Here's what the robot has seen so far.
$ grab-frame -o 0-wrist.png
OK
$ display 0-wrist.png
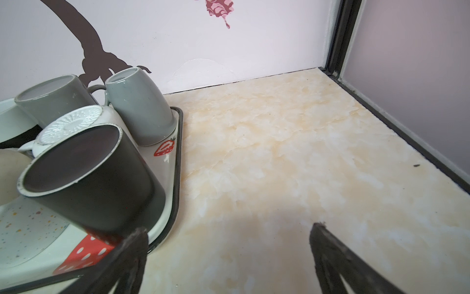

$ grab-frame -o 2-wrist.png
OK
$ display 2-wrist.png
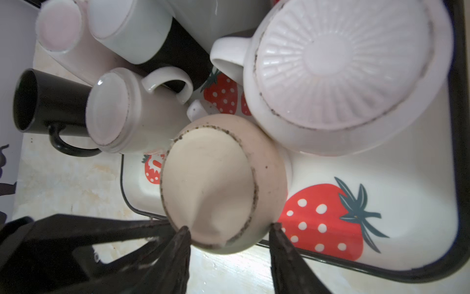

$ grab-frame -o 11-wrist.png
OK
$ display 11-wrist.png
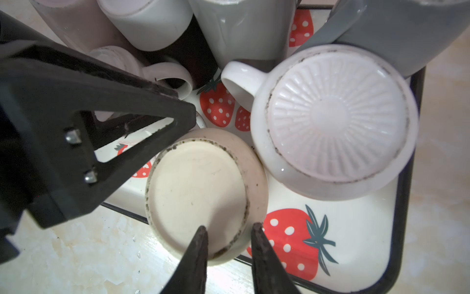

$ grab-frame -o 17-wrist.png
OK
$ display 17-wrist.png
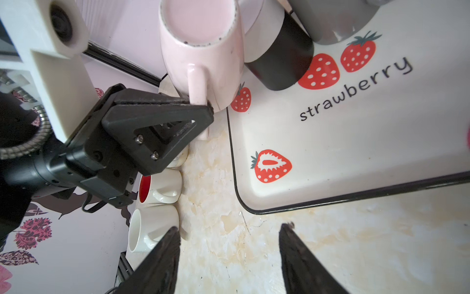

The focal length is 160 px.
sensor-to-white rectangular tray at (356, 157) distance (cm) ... 17
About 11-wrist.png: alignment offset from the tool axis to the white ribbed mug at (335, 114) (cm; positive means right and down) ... (6, -6)
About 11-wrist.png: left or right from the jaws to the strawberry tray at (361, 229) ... right
